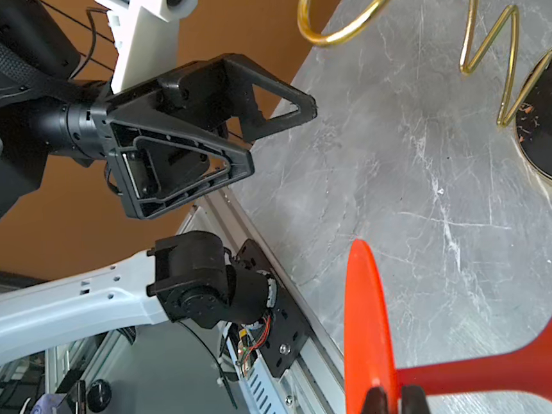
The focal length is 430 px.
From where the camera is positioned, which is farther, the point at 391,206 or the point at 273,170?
the point at 273,170

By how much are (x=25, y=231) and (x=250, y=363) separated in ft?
1.406

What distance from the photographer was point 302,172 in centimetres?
64.4

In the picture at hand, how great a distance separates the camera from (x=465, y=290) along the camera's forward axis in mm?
382

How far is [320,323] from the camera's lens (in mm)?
522

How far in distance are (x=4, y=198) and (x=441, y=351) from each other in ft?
1.191

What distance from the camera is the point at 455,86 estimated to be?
0.462 meters

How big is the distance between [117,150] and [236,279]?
31.1 cm

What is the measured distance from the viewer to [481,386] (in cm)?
11.5

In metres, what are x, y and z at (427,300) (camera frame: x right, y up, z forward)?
(0.149, -0.088, 0.413)

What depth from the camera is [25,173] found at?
1.205 feet

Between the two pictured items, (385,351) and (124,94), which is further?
(124,94)

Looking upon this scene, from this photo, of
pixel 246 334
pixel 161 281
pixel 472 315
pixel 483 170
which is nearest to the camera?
pixel 472 315

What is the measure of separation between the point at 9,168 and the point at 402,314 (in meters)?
0.339

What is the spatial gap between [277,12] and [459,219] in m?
0.514

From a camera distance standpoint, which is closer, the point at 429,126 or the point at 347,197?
the point at 429,126

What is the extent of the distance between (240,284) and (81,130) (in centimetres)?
27.3

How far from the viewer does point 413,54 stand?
0.534 metres

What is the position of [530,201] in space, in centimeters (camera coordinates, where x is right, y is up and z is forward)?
(23.0, 0.3, 35.2)

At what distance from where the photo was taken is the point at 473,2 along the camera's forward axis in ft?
0.695

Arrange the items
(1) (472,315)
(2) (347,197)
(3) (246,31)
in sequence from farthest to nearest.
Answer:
1. (3) (246,31)
2. (2) (347,197)
3. (1) (472,315)

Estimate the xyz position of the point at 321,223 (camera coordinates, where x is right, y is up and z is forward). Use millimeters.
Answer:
(63, -19, 576)

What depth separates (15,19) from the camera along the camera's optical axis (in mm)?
312
